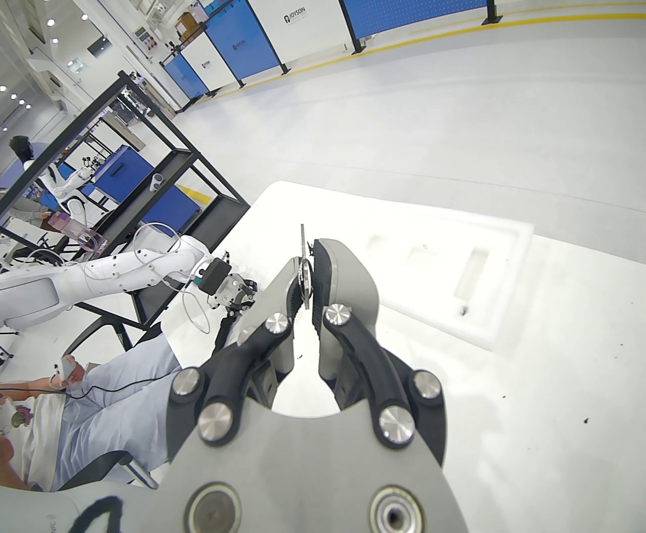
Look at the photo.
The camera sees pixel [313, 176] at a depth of 171.6 centimeters.
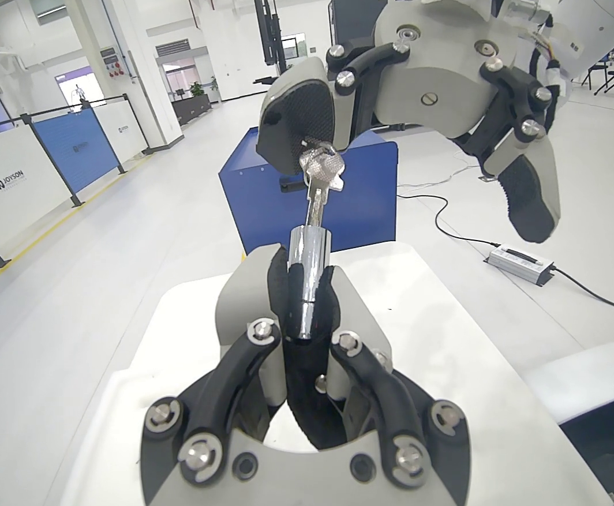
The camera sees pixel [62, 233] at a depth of 291.9 centimeters.
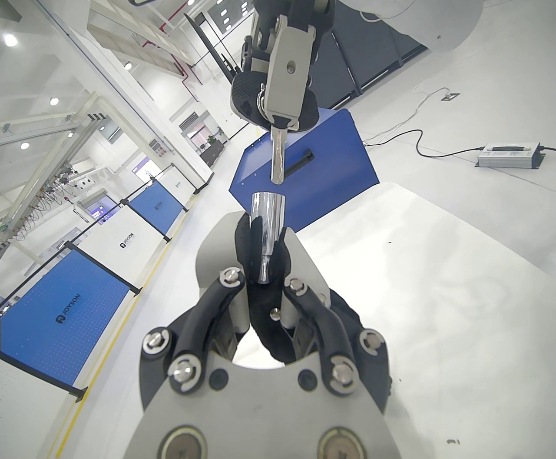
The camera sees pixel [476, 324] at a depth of 24.4 centimeters.
